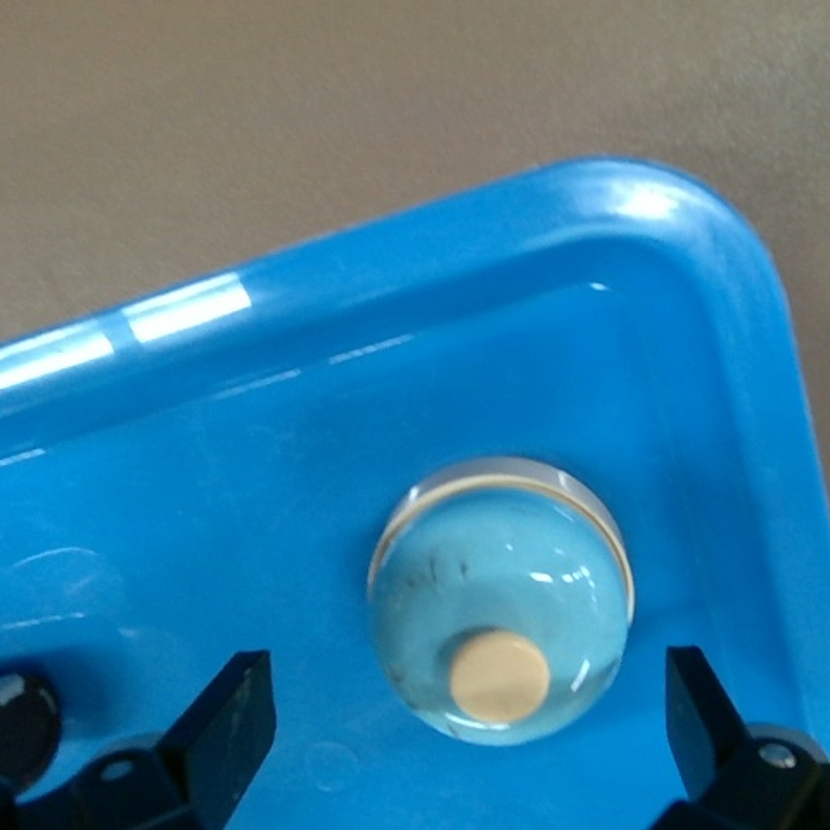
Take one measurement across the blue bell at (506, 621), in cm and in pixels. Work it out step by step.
Physical span ~ 6.3 cm
Edges: (463, 462), (538, 737)
Span in the image = sqrt((538 - 463)**2 + (737 - 462)**2) = 285 px
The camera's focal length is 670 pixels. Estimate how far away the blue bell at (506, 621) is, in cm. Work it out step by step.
Depth = focal length * physical span / span in the image = 670 * 6.3 / 285 = 14.8 cm
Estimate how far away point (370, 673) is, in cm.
18.2
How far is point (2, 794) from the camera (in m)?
0.098
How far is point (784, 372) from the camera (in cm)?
12.8
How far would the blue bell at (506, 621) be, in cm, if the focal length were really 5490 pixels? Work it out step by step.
Depth = focal length * physical span / span in the image = 5490 * 6.3 / 285 = 121.4 cm
